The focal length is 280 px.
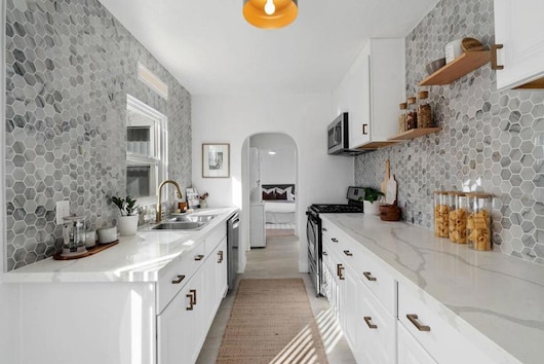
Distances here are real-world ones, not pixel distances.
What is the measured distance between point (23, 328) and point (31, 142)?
831mm

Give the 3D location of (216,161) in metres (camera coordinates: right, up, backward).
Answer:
(-0.80, 0.29, -4.04)

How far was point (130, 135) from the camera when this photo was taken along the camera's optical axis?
249cm

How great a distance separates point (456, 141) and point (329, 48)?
146cm

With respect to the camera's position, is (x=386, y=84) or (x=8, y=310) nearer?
(x=8, y=310)

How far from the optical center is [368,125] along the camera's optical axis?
2451 mm

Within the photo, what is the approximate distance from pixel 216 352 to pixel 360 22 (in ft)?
9.06

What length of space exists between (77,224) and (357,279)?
1.62 metres

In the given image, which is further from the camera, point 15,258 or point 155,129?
point 155,129

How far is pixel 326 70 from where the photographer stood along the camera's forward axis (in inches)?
124

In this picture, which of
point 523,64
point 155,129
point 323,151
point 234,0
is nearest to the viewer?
point 523,64

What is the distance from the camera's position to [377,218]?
2.66 metres

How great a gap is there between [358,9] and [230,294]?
2.99m

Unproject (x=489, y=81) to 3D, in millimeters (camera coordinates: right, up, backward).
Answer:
(1130, 522, -1443)

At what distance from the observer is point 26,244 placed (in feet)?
4.28

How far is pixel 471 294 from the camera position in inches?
35.6

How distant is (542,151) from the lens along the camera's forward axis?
116cm

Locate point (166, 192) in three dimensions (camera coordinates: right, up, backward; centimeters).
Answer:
(-116, -12, -311)

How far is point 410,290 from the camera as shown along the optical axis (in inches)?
42.7

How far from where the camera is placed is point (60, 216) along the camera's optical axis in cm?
150

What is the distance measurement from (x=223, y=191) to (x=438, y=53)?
300 cm

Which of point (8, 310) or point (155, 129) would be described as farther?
point (155, 129)

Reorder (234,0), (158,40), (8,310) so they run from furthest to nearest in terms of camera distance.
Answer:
(158,40), (234,0), (8,310)
